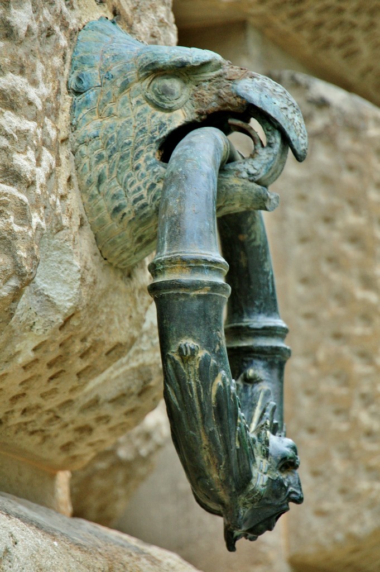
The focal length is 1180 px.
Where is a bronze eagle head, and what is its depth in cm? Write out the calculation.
Position in the image: (154, 124)
Edge pixels: (73, 148), (296, 105)
Size in pixels = √((296 - 73)² + (148 - 105)²) = 227 px
True size ≈ 16.6 cm
Depth = focal length · true size / size in pixels = 1180 · 16.6 / 227 = 86.3 cm
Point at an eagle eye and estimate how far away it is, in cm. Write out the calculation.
Position in the image: (167, 91)
Edge pixels: (145, 92), (188, 90)
Size in pixels = √((188 - 145)² + (92 - 90)²) = 43 px
True size ≈ 3.2 cm
Depth = focal length · true size / size in pixels = 1180 · 3.2 / 43 = 87.8 cm
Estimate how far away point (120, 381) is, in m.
0.989
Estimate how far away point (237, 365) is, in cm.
91.2
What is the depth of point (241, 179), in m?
0.854
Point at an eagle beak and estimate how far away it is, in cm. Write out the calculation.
Position in the image: (274, 108)
Edge pixels: (244, 74), (306, 152)
Size in pixels = √((306 - 244)² + (152 - 74)²) = 100 px
True size ≈ 7.2 cm
Depth = focal length · true size / size in pixels = 1180 · 7.2 / 100 = 85.0 cm
